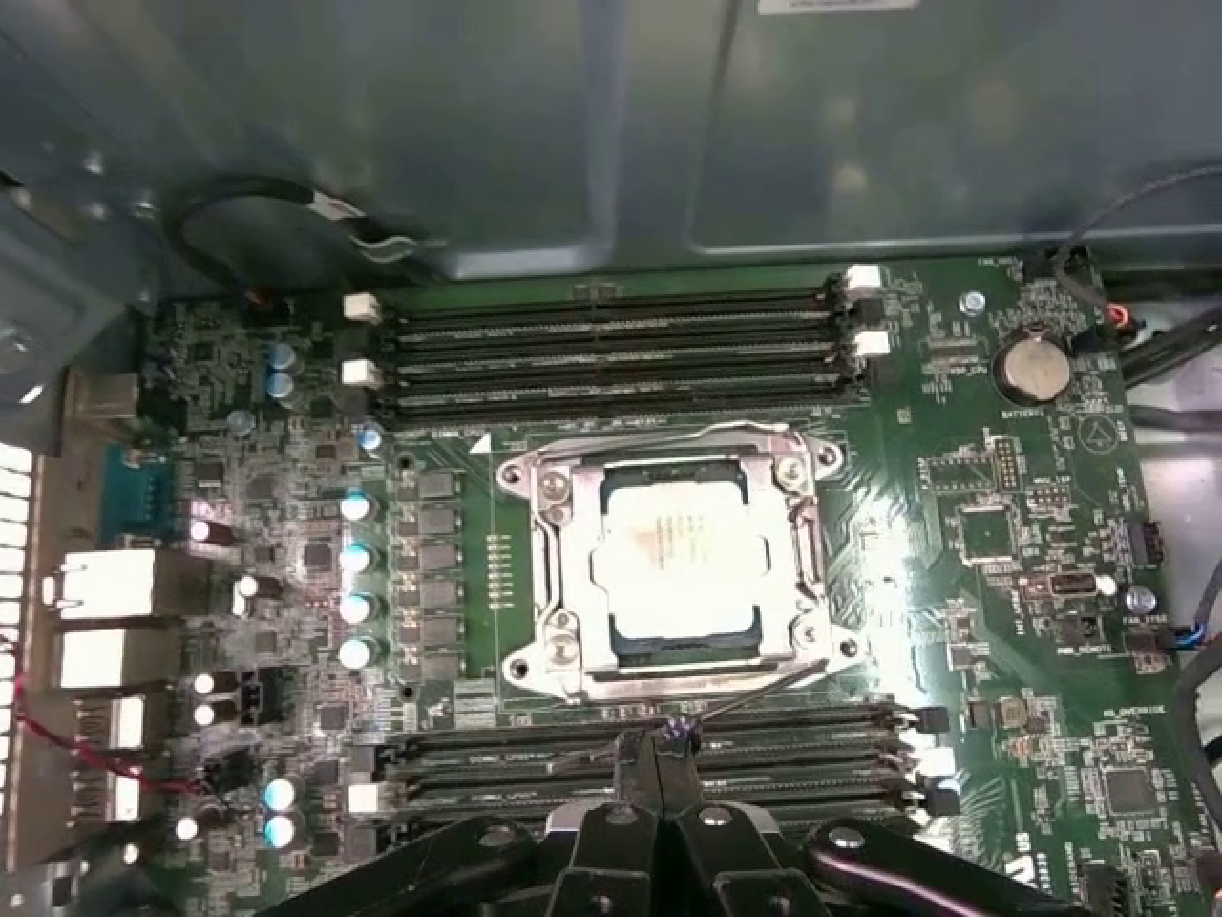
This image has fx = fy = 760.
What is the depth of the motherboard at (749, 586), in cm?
22.3
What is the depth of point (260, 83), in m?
0.154
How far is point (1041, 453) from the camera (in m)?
0.230
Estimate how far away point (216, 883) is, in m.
0.206
